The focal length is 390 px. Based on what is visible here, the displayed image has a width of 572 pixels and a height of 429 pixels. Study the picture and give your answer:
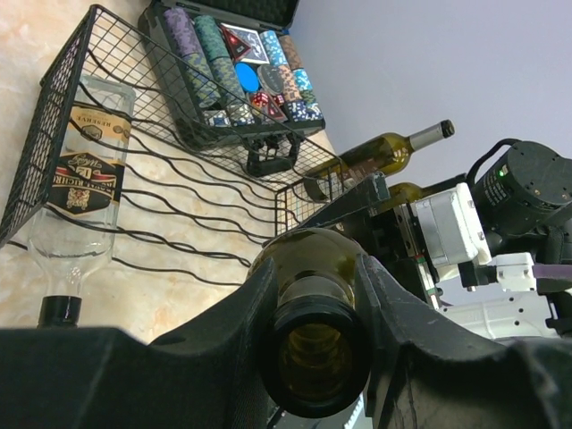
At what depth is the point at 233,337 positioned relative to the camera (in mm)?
75

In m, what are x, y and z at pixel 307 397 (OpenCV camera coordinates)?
(0.006, 0.045, 0.095)

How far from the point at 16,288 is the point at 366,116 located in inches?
29.12

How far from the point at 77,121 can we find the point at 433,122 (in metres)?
0.679

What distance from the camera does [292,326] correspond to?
0.307 feet

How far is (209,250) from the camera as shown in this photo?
1.817ft

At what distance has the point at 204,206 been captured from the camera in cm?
57.1

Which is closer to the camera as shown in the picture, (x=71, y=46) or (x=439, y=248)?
(x=439, y=248)

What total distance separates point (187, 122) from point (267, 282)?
48.1cm

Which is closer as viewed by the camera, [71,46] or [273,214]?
[71,46]

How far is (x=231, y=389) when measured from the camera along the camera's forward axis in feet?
0.227

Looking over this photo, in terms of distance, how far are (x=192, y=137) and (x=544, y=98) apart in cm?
64.1

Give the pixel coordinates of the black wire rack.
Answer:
(169,179)

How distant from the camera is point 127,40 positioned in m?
0.560

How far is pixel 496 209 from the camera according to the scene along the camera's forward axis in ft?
0.905

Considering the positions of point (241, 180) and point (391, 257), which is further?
point (241, 180)

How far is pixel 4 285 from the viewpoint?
0.377m

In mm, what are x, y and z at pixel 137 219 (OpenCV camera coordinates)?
(-181, 6, 490)
